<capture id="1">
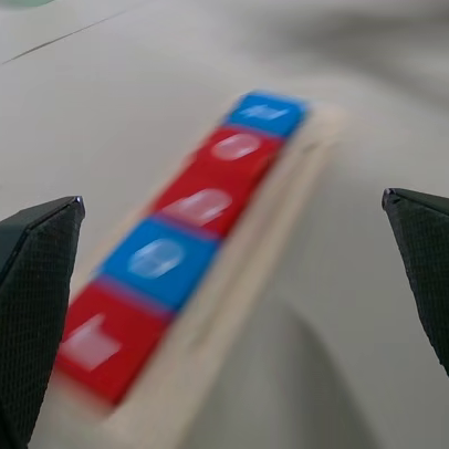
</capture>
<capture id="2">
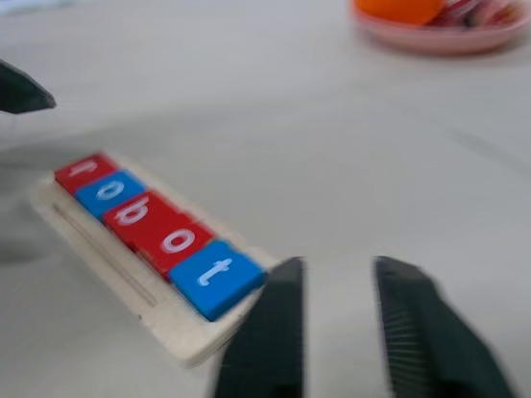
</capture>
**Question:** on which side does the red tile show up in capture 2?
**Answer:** left

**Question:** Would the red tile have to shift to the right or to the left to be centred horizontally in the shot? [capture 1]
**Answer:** right

